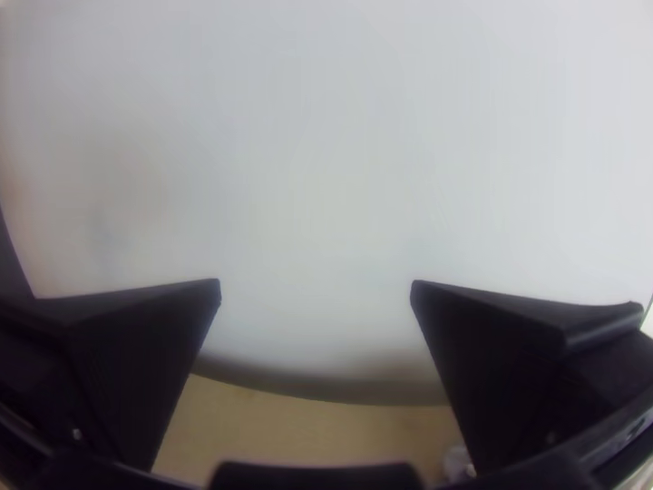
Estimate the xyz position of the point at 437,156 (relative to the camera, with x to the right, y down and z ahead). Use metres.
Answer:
(0.160, -0.123, 0.413)

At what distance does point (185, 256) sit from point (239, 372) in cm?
34.4

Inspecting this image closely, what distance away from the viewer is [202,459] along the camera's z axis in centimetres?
40.3

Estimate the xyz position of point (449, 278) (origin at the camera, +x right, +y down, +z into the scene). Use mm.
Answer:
(209, 60, 502)

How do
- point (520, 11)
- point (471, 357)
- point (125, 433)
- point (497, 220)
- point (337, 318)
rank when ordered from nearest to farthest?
1. point (125, 433)
2. point (471, 357)
3. point (520, 11)
4. point (497, 220)
5. point (337, 318)

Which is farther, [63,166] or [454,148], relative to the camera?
[63,166]

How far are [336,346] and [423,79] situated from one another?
514mm

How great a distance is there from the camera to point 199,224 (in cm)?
55.5

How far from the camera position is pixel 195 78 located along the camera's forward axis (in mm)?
425

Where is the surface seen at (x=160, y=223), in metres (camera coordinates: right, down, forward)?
(-0.340, -0.037, 0.578)

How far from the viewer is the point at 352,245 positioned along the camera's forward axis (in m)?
0.508

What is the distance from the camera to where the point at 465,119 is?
37.8cm

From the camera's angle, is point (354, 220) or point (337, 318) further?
point (337, 318)

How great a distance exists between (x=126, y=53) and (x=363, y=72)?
1.522ft

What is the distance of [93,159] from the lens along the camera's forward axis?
55.2 centimetres

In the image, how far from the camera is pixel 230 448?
0.429m

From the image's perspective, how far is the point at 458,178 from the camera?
42.0 cm

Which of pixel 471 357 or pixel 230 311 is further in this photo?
pixel 230 311

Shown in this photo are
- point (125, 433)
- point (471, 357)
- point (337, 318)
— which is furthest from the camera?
point (337, 318)

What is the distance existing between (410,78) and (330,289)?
0.373 metres

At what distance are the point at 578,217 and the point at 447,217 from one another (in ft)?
0.810

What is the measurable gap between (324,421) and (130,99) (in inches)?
27.35

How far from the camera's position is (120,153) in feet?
1.724
